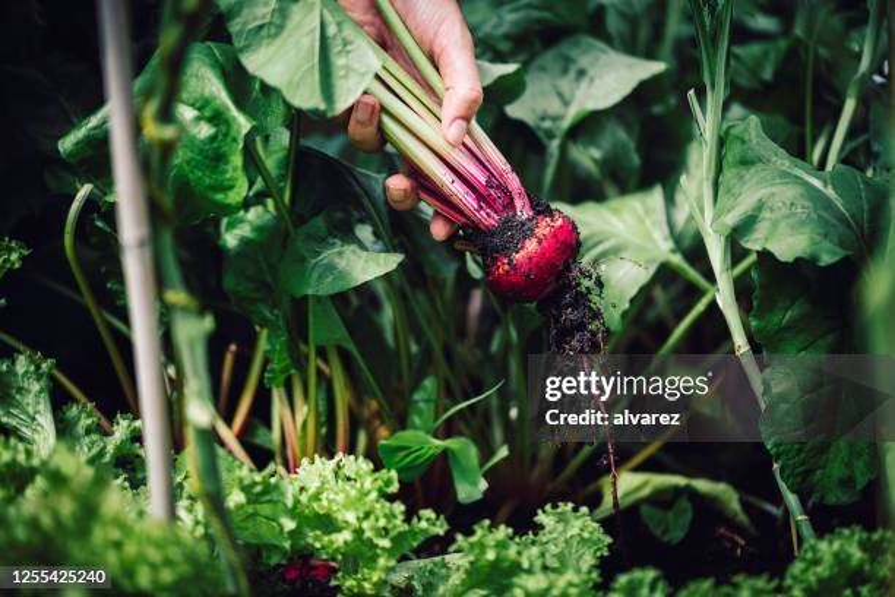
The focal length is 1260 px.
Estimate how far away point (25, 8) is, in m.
0.775
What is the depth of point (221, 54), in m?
0.672
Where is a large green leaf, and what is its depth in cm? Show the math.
Location: (807, 384)
Edges: (790, 264), (831, 501)
Size in pixels = √((831 − 790)² + (501 − 264)²) = 241 px
Actual size ≈ 12.8 cm
Depth = focal length × actual size ÷ size in pixels = 1260 × 12.8 ÷ 241 = 66.9 cm
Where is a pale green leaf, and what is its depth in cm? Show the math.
Location: (796, 202)
Edges: (723, 173), (879, 236)
Size in pixels = √((879 − 723)² + (236 − 173)²) = 168 px
Actual size ≈ 8.9 cm
Depth = focal length × actual size ÷ size in pixels = 1260 × 8.9 ÷ 168 = 66.8 cm
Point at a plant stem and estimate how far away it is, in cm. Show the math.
Location: (92, 299)
Edges: (75, 196), (130, 410)
Size in pixels = √((130 − 75)² + (410 − 196)²) = 221 px
Actual size ≈ 12.7 cm
Depth = focal length × actual size ÷ size in pixels = 1260 × 12.7 ÷ 221 = 72.4 cm
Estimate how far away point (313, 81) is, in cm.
62.1
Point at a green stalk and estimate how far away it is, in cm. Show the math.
Location: (198, 401)
Edges: (165, 223), (239, 591)
Size in pixels = √((239 − 165)² + (591 − 223)²) = 375 px
Actual size ≈ 15.5 cm
Depth = focal length × actual size ÷ size in pixels = 1260 × 15.5 ÷ 375 = 52.1 cm
